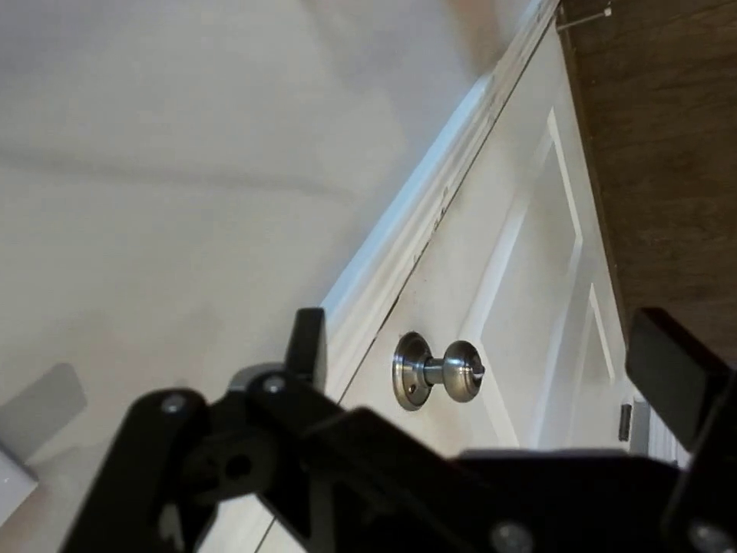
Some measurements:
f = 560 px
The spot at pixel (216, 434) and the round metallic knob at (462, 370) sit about 39.2 cm from each other.
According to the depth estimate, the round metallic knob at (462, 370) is 48.2 cm from the camera.
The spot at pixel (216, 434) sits 10.9 cm from the camera.
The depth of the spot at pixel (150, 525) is 7.9 cm.
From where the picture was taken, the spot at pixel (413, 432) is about 51.8 cm away.
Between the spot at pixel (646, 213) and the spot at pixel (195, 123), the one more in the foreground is the spot at pixel (195, 123).
